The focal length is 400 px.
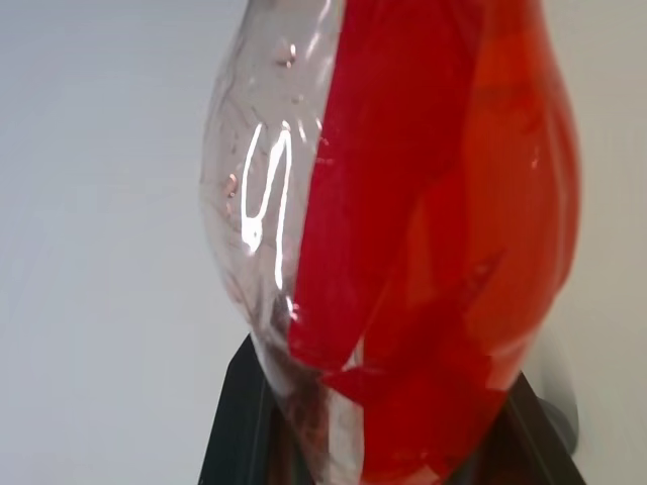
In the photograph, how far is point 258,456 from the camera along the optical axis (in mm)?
55

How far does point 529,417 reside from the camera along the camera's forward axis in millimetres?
65

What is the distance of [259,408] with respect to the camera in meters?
0.06

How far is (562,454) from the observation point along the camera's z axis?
60 millimetres
